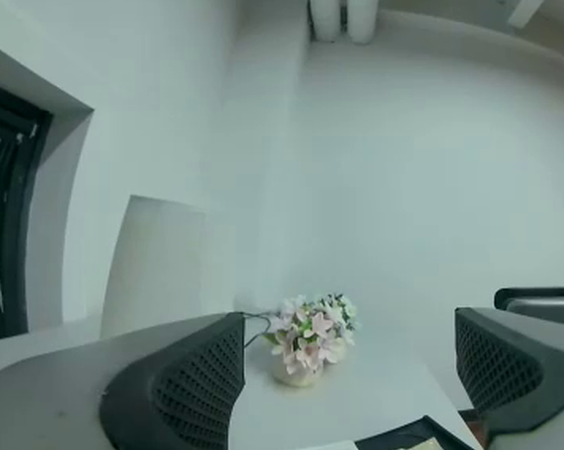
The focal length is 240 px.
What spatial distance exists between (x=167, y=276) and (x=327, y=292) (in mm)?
1037

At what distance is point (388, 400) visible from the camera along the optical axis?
44.2cm

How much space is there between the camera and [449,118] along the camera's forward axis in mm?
992

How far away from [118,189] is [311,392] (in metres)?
0.789

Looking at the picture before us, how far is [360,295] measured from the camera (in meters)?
1.119

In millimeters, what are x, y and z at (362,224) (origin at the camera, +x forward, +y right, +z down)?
(1118, 385, 2)

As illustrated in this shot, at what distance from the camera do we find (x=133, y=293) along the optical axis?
20.6 cm

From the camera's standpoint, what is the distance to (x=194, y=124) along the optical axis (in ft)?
3.322

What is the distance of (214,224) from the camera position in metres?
0.240

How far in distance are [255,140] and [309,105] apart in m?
0.390

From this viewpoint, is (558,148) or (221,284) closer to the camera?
(221,284)

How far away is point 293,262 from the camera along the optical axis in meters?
1.201

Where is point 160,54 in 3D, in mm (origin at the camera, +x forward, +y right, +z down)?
(730, -476, -592)

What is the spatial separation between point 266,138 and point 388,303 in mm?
984

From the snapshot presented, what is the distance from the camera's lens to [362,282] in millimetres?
1117

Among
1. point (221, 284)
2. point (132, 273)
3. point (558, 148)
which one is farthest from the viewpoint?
point (558, 148)

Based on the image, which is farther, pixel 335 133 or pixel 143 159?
pixel 335 133

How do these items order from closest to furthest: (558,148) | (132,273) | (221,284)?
(132,273) < (221,284) < (558,148)

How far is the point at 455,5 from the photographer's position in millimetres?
858

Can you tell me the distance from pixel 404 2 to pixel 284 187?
1.378m

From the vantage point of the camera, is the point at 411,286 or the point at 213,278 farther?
the point at 411,286

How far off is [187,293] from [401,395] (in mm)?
529

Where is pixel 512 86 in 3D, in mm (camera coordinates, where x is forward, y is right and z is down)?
(863, 1371, -822)
